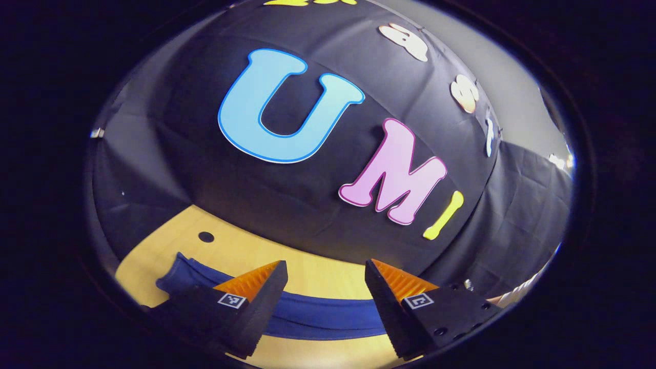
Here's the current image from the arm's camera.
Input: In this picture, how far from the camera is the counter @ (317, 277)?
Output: The counter @ (317, 277) sits about 47.4 cm away.
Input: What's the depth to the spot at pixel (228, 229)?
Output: Approximately 49.2 cm.
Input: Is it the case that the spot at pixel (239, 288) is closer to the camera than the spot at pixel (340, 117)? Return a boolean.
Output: true
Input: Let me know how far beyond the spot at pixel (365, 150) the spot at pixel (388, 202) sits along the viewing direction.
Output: About 7.2 cm.
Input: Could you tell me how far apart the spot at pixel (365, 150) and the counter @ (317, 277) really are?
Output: Roughly 47.8 cm.
